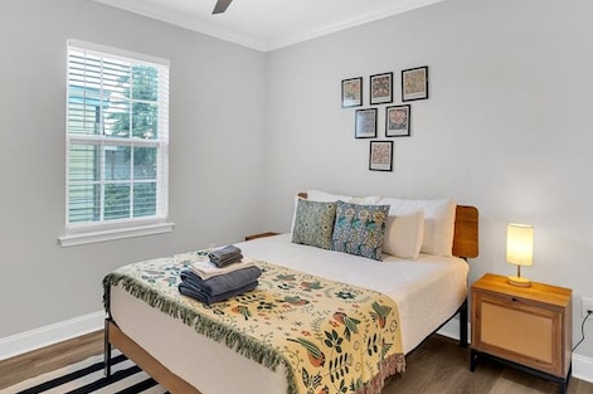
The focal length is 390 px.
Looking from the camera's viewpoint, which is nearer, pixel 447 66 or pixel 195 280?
pixel 195 280

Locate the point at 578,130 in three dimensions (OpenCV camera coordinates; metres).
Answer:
(1.79, -0.44, 2.61)

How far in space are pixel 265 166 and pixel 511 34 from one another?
2656 millimetres

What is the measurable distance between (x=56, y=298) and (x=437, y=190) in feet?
10.1

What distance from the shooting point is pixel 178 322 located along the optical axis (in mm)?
1868

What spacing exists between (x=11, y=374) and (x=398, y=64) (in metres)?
3.64

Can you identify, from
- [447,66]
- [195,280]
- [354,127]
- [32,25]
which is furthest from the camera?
[354,127]

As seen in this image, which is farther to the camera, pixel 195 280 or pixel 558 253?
pixel 558 253

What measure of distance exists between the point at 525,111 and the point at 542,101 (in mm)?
111

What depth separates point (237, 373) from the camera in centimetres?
160

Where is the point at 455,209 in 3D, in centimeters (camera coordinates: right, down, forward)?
(118, 9, 303)

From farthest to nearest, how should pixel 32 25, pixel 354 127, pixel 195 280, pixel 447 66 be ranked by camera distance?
pixel 354 127 → pixel 447 66 → pixel 32 25 → pixel 195 280

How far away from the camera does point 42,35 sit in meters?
2.61

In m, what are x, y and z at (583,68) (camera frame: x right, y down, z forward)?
(1.81, -0.82, 2.56)

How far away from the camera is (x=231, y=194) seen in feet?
13.6

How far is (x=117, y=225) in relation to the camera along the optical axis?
3193 mm

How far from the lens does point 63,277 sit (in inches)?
114

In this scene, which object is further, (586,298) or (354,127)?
(354,127)

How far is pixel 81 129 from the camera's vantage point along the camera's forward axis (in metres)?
2.91

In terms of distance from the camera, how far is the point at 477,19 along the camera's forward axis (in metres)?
2.93

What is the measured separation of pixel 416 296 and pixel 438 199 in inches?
43.4

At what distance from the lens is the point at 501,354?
2.56 metres

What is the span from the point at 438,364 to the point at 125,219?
2645 mm
